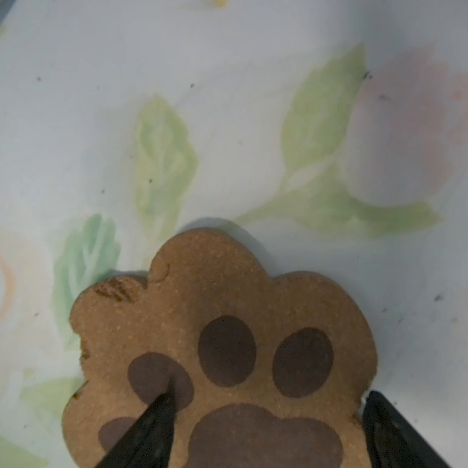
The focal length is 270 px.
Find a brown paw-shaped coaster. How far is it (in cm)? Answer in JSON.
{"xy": [226, 326], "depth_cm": 9.6}
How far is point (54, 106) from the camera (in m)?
0.089
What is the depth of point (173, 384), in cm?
9.8
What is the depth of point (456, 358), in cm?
9.9
